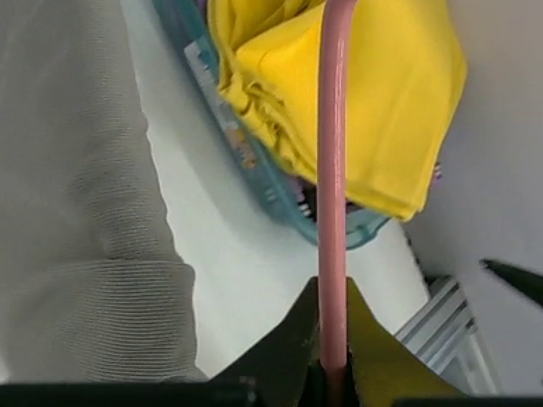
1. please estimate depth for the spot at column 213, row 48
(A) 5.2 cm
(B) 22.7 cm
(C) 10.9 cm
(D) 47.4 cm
D
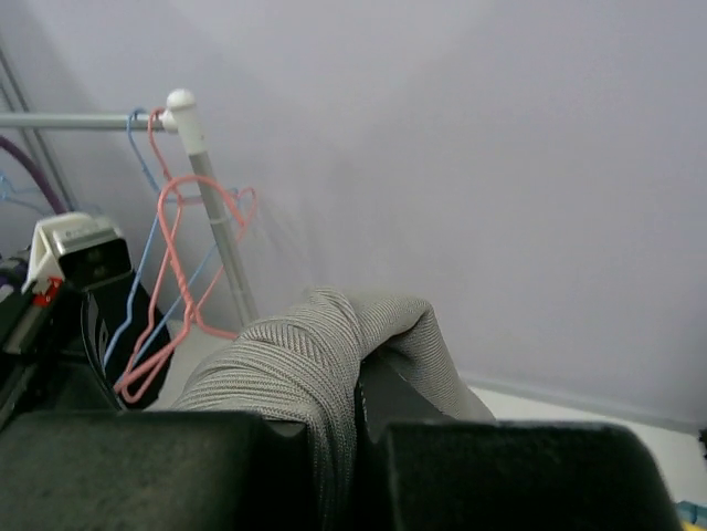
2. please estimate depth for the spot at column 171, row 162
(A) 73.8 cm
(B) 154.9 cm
A
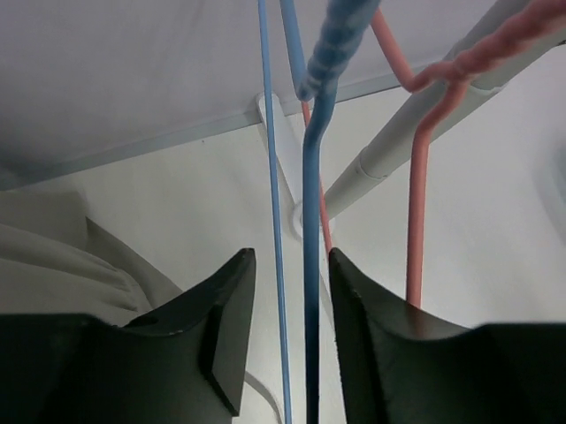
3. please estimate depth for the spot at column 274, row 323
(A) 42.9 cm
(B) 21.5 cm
A
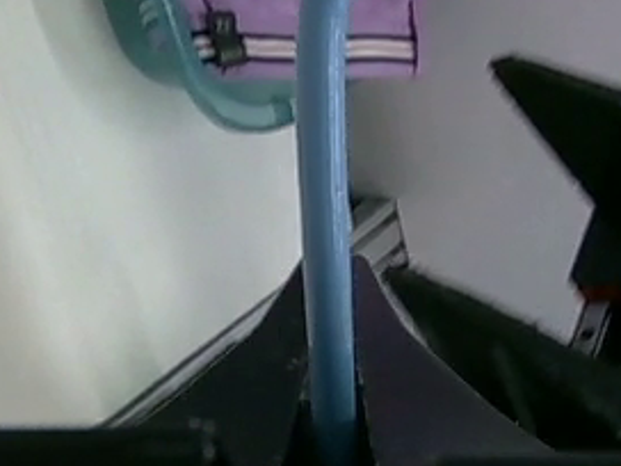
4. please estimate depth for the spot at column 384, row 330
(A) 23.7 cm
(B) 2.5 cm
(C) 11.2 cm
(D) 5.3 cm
C
